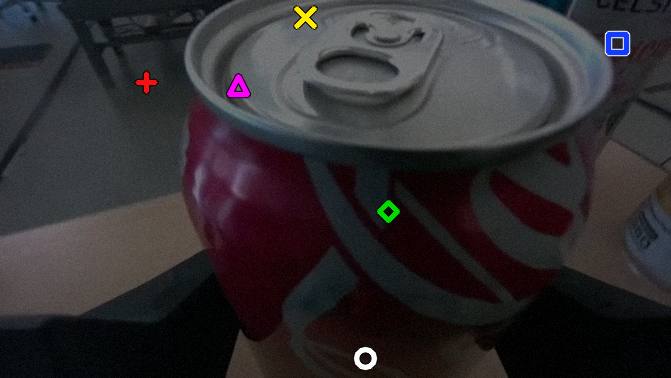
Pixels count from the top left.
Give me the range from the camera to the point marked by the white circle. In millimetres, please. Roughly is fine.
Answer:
66
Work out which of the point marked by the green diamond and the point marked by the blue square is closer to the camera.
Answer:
point marked by the green diamond
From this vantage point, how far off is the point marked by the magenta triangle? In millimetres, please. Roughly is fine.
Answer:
68
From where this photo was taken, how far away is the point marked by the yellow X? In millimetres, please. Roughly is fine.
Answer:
88
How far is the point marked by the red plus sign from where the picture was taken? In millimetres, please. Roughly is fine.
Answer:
2519
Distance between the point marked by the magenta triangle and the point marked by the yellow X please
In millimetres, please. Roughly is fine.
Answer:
34
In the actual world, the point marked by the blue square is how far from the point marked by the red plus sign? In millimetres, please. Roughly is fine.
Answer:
2913
